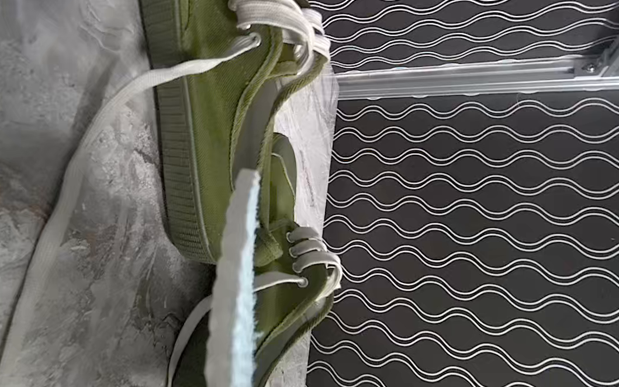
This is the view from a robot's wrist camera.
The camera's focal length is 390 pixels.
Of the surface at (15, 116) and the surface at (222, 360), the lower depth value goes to the surface at (222, 360).
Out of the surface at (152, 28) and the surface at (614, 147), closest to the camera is the surface at (152, 28).
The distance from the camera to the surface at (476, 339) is 0.687 m.
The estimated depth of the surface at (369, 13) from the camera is 0.635 m.
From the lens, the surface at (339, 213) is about 0.775 m away.
